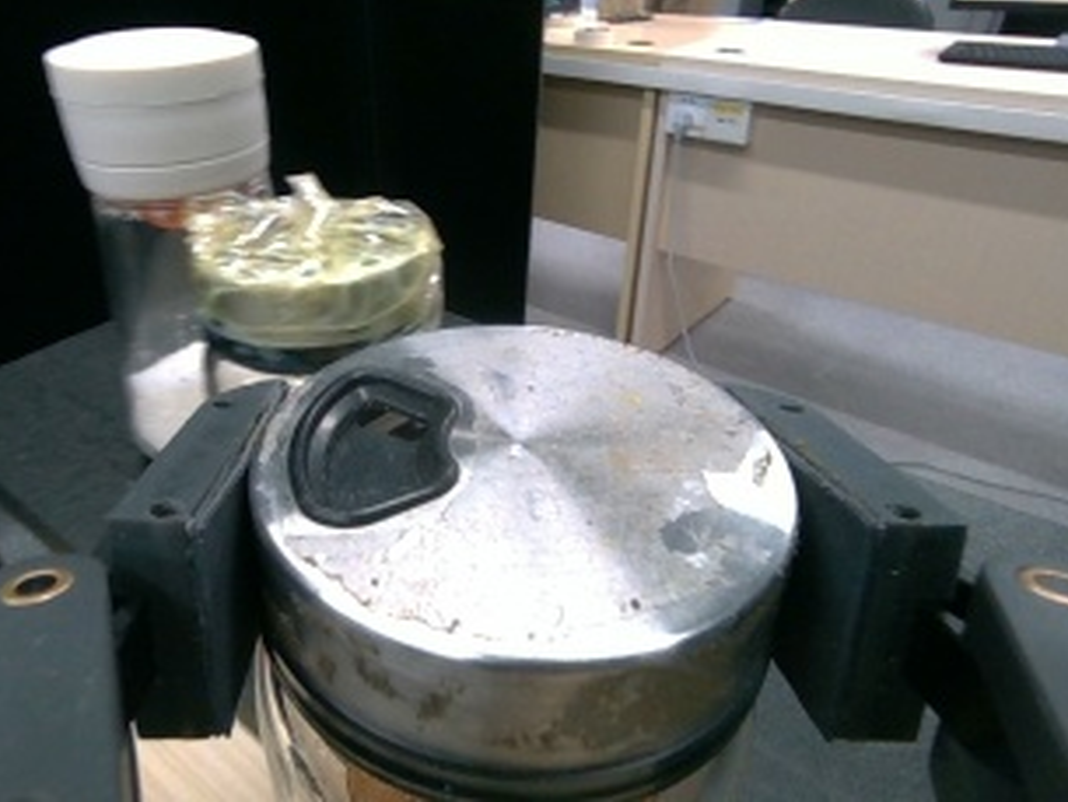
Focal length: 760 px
Operator: For the yellowish lid at <313, 267>, is its width over 1.3 cm? Yes or no?
Robot: yes
Operator: When you look at this photo, can you tell me which of the two, the dented silver metal lid at <530, 488> or the yellowish lid at <313, 267>, is positioned farther away from the camera that took it?
Robot: the yellowish lid
Operator: Work out how far the yellowish lid at <313, 267> is from the dented silver metal lid at <530, 488>. Round it.
Robot: 9 cm
Operator: Please tell me how long the yellowish lid at <313, 267> is. Round it.
Robot: 5 cm
